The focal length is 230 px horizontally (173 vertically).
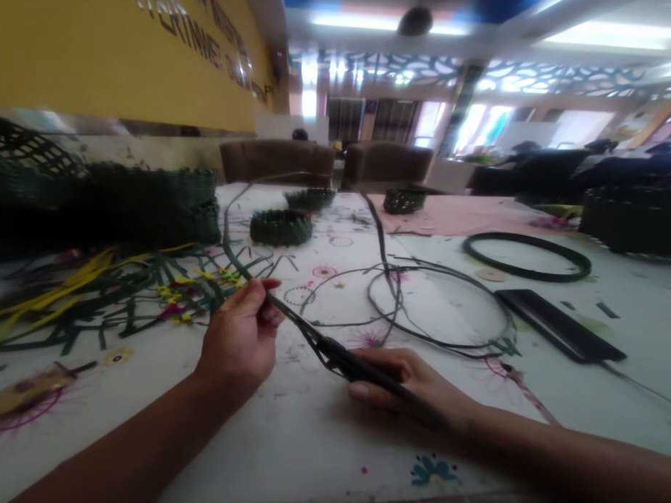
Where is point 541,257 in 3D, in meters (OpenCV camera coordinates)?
(0.536, 0.023, 0.614)

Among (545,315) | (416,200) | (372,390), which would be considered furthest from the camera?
(416,200)

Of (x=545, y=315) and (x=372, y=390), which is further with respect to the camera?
(x=545, y=315)

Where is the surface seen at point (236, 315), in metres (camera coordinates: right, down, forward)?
(-0.090, 0.077, 0.197)

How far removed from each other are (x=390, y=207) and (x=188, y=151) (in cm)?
124.4

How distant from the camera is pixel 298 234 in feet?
1.831

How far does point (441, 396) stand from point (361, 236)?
52.7cm

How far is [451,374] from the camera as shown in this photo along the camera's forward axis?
28.1 centimetres

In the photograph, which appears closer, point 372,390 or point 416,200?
point 372,390

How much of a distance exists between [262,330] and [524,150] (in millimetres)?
4291

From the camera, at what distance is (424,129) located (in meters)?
5.324

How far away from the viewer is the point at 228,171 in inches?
57.30

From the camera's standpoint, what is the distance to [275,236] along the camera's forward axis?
0.533 metres

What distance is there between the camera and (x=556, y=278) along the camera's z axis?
52.4 cm

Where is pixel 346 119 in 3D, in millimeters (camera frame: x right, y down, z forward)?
(204, -3560, 4662)

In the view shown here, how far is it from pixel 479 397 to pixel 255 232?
0.550 meters

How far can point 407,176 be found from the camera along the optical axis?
1.721 metres

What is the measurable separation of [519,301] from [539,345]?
0.119 m

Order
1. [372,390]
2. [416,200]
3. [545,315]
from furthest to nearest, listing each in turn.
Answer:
[416,200] > [545,315] > [372,390]

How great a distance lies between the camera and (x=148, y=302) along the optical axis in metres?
0.358

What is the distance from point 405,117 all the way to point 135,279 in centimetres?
650.1

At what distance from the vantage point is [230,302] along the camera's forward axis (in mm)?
225
